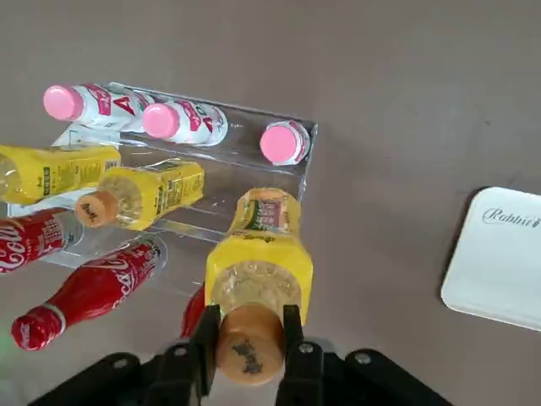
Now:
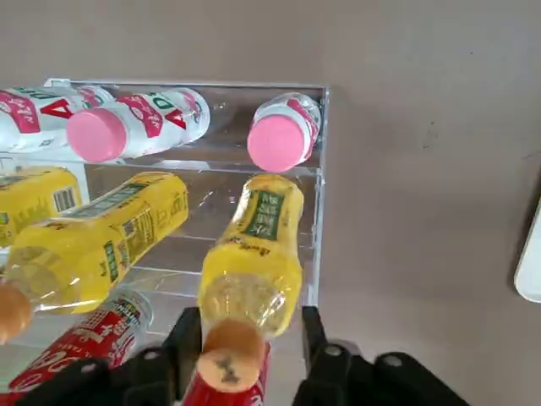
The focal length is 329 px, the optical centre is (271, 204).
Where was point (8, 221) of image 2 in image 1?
[77, 172]
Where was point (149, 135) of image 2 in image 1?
[191, 129]
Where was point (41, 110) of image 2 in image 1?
[114, 101]
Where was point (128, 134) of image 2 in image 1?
[180, 124]
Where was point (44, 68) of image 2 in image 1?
[106, 74]
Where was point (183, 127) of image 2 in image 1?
[211, 131]
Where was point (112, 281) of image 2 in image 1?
[156, 213]
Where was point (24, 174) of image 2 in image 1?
[86, 144]
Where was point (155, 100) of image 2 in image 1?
[197, 108]
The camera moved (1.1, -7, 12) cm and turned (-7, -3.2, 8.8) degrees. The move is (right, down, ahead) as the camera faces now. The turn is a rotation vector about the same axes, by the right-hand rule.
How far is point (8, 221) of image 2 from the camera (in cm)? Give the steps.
Same point in image 1: (77, 172)
Lens distortion: small
Corrected for the turn = (77, 172) rotated by (7, 3.2, -8.8) degrees = (93, 161)
Shift in x = 93 - 8 = 85 px
Pixels from centre = 93 - 271 = -178 px
Depth = (focal length × move right - pixels from centre × move ahead) / shift = (329 × 1.1 - (-178) × 12) / 85 = (361.9 - (-2136)) / 85 = 2497.9 / 85 = 29.4 cm
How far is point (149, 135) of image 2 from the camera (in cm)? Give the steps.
Same point in image 1: (191, 129)
Lens distortion: small
Corrected for the turn = (191, 129) rotated by (7, 3.2, -8.8) degrees = (194, 99)
Shift in x = 194 - 149 = 45 px
Pixels from centre = 194 - 271 = -77 px
Depth = (focal length × move right - pixels from centre × move ahead) / shift = (329 × 1.1 - (-77) × 12) / 45 = (361.9 - (-924)) / 45 = 1285.9 / 45 = 28.6 cm
